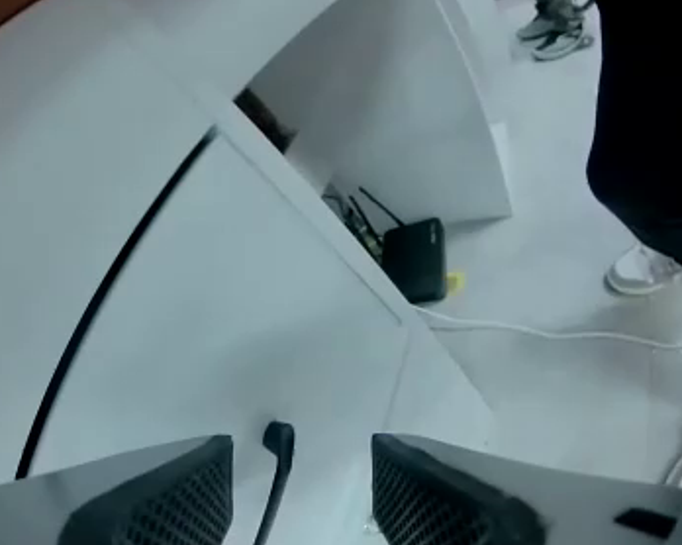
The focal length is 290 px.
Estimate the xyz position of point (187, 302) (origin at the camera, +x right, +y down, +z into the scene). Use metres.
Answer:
(-0.050, 0.010, 0.089)

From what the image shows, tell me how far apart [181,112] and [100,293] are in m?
0.067

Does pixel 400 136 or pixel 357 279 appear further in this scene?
pixel 400 136

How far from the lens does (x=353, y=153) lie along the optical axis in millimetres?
721

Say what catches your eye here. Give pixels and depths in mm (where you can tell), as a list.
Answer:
- slim black handle [283,451]: 105 mm
- person [673,30]
- black box [416,257]: 807 mm

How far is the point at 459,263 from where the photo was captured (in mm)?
768

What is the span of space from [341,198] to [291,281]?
77.3 centimetres

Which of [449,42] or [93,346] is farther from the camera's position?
[449,42]

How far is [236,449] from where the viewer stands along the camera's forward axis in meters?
0.098

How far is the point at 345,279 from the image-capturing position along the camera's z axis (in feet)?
0.518

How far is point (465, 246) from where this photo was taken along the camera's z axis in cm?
78.1

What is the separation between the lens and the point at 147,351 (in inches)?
3.03

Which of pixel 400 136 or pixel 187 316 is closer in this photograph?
pixel 187 316

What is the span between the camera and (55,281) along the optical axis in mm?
58

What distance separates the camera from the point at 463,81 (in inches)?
19.54

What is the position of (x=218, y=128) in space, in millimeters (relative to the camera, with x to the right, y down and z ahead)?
(-45, -56, 102)

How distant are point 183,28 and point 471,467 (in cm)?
18.4

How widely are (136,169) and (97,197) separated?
15 millimetres
